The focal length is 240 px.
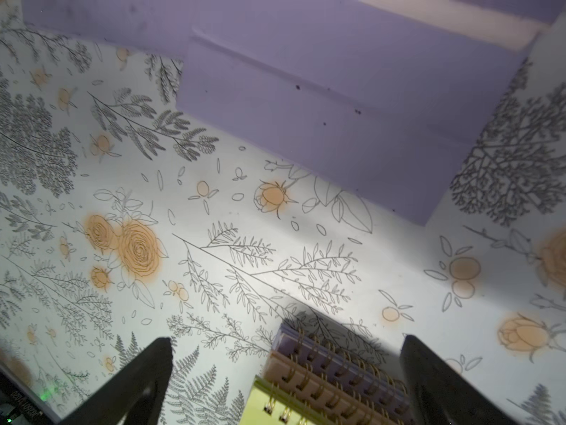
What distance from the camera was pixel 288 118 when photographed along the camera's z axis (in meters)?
0.13

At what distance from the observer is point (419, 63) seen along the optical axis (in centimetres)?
10.6

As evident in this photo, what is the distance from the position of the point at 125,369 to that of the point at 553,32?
19.1 cm

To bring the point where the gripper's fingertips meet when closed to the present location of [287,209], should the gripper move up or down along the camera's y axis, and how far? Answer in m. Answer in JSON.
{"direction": "up", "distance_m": 0.053}

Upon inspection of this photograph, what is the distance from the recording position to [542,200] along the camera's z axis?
10.2 centimetres

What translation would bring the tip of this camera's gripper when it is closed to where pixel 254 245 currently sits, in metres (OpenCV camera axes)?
(-0.018, -0.032, 0.055)

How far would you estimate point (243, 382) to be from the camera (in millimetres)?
172

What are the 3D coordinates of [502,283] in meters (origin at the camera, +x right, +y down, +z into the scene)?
(0.103, 0.031, 0.112)

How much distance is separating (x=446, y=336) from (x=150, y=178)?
20.0cm

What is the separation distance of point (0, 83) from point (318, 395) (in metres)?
0.32

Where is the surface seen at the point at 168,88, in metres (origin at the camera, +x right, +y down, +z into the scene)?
(-0.071, -0.072, 0.149)

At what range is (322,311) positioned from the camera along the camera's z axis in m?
0.14

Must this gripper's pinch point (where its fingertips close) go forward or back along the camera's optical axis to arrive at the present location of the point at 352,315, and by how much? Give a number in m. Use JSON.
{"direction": "forward", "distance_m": 0.042}

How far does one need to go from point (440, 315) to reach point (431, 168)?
2.76 inches

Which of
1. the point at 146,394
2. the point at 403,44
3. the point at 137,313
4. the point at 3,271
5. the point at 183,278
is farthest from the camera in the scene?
the point at 3,271

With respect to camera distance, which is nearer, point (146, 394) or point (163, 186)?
point (146, 394)

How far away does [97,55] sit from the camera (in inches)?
6.36

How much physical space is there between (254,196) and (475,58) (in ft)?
0.39

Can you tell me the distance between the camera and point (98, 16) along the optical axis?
15.6 centimetres

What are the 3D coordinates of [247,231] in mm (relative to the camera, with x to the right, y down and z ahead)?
(-22, 11, 149)

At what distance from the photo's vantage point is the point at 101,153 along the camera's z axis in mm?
176

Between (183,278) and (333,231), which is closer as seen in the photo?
(333,231)

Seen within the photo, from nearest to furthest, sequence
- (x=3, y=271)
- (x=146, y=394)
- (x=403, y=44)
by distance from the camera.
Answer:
(x=146, y=394)
(x=403, y=44)
(x=3, y=271)

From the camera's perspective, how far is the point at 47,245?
0.710 feet

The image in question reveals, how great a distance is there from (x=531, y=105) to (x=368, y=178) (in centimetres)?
6.7

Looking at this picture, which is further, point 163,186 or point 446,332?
point 163,186

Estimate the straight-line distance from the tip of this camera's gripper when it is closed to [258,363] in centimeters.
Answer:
8.6
